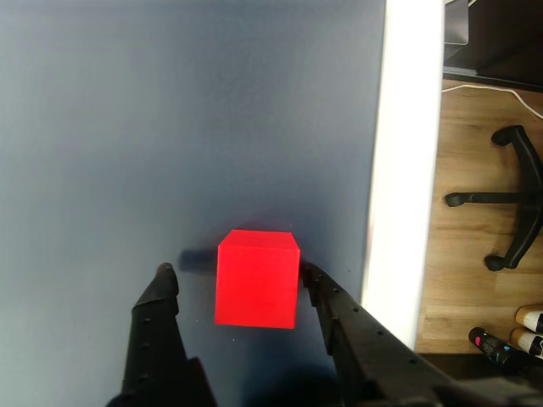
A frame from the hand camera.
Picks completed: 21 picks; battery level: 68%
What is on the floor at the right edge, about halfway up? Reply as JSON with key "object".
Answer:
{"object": "black chair base with casters"}
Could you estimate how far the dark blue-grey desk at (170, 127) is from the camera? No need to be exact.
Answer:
134 millimetres
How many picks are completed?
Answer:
21 picks
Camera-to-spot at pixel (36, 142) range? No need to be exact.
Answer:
132 millimetres
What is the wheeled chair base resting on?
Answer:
The wheeled chair base is on the wooden floor.
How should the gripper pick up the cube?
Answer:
Close gently on opposite sides.
